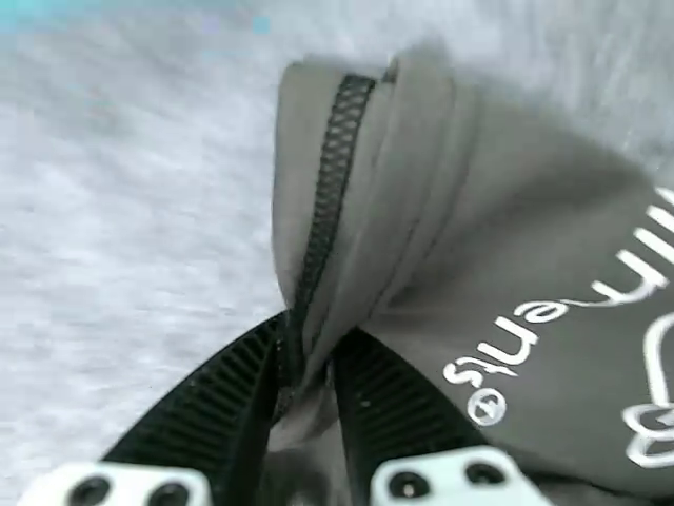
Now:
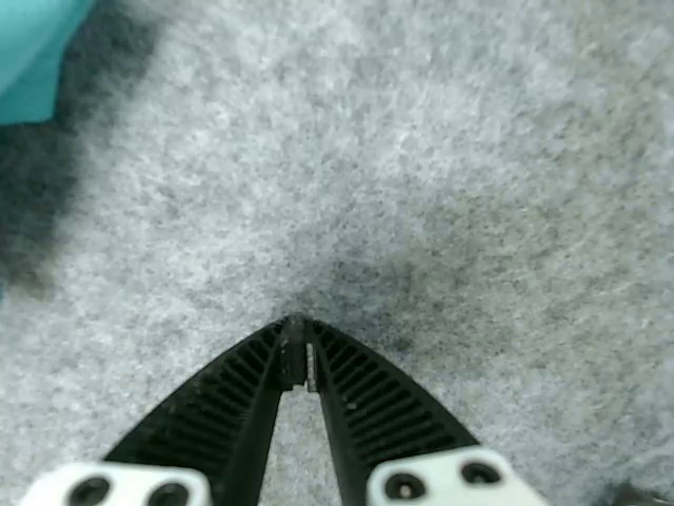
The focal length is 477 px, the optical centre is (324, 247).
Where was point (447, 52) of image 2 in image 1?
out of view
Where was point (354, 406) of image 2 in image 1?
on the gripper
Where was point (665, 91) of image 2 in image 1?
out of view
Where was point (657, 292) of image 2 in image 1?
out of view
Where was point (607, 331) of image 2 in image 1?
out of view
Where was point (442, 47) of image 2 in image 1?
out of view
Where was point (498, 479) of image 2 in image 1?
on the gripper
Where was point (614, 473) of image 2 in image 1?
out of view
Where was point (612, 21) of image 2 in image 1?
out of view
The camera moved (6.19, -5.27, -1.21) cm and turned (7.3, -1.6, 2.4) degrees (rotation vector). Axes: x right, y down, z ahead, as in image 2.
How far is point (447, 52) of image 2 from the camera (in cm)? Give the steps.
Same point in image 1: out of view, so can't triangulate
Estimated depth ≈ 9.3 cm
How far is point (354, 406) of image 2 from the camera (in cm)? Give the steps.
Same point in image 1: it moves with the camera, so can't triangulate
Estimated depth ≈ 9.2 cm
